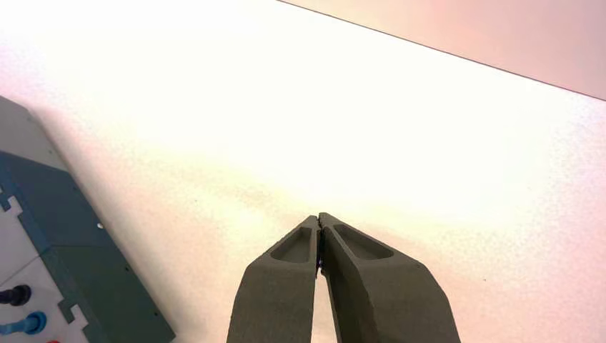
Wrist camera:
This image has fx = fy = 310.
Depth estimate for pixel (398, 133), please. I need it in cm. 31.7
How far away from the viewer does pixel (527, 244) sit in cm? 28.0
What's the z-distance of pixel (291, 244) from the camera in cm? 10.0
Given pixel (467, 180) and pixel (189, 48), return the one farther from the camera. pixel (189, 48)
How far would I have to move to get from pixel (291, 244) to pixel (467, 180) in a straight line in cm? 26.1
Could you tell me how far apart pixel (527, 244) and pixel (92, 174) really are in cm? 43.8
